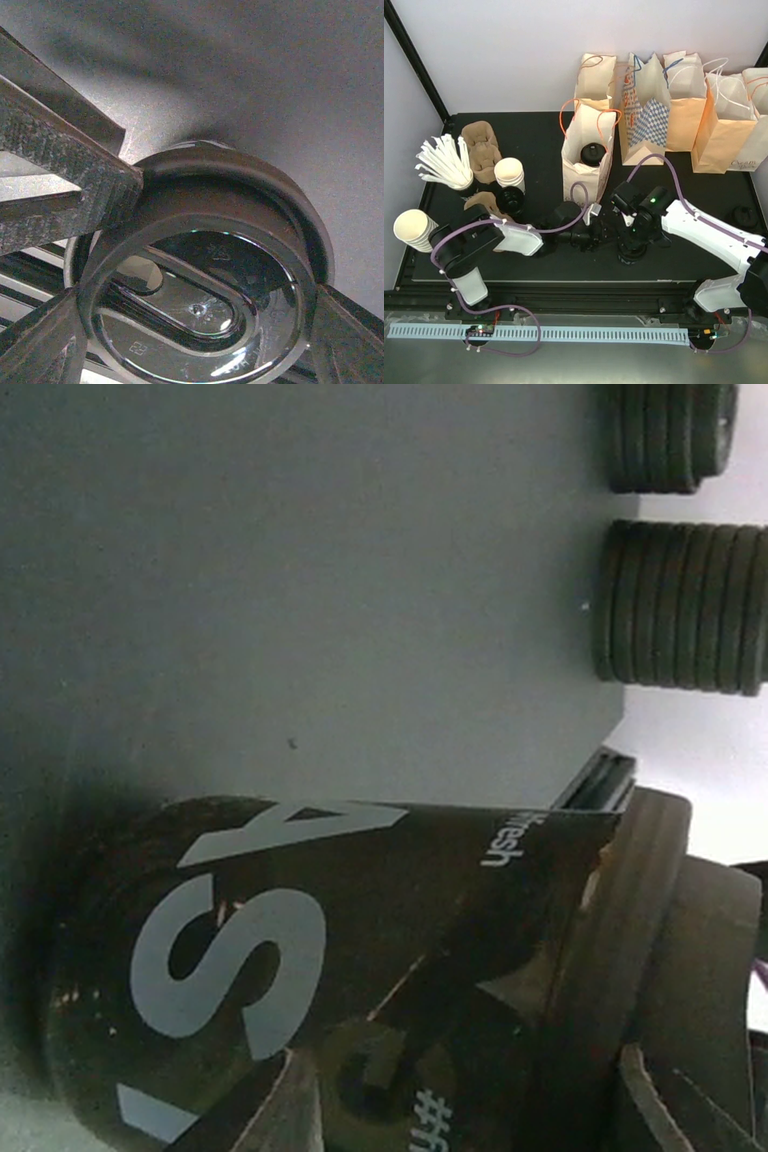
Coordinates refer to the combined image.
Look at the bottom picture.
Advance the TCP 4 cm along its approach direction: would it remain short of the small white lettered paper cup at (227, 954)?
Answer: no
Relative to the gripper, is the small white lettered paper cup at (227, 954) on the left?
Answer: yes
